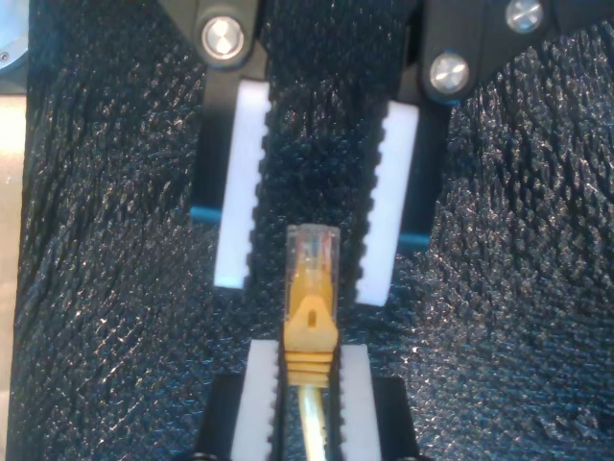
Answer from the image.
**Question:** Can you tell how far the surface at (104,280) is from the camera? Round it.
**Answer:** 38 centimeters

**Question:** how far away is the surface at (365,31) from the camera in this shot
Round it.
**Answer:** 39 centimeters

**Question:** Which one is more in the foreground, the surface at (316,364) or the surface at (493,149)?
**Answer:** the surface at (316,364)

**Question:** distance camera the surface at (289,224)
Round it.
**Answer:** 38 centimeters

